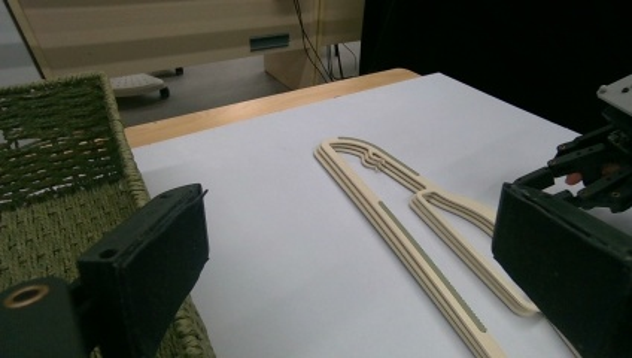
Which of the two, point (x=267, y=243) or point (x=188, y=264), is further from the camera? -> Point (x=267, y=243)
Which of the two, point (x=498, y=196) or the basket at (x=66, y=149), is further from the camera? -> Point (x=498, y=196)
Which of the two, point (x=152, y=39) or point (x=33, y=227), is further from the camera? -> Point (x=152, y=39)
Which of the two, point (x=570, y=146) or point (x=69, y=85), is further from the camera? -> Point (x=570, y=146)
